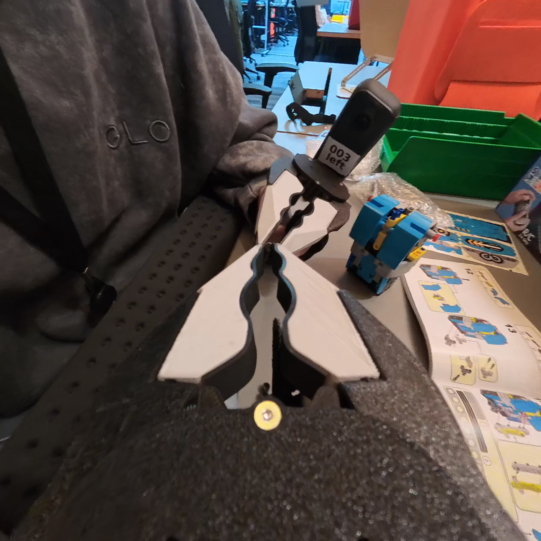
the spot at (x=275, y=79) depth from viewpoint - 341 centimetres
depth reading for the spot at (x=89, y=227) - 21 centimetres
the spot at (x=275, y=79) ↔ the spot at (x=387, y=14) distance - 327 centimetres
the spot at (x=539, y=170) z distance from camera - 36 centimetres
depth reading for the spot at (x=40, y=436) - 18 centimetres
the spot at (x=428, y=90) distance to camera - 53 centimetres
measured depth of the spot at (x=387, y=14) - 81 centimetres
